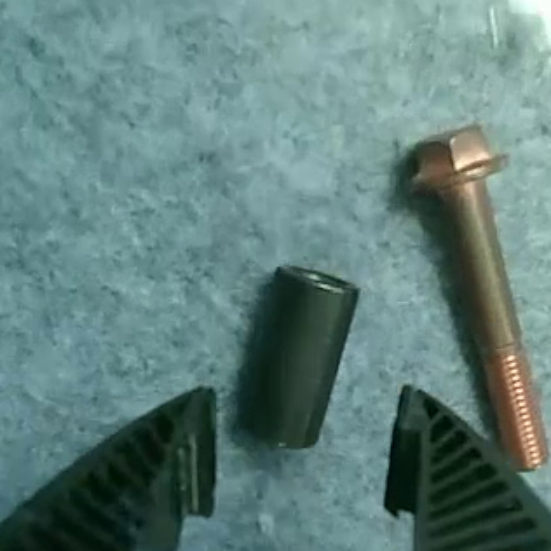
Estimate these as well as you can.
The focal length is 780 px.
the short black cylindrical sleeve at (302, 354) max extent: 0.036 meters.
copper hex-head bolt pixel: (485, 302)
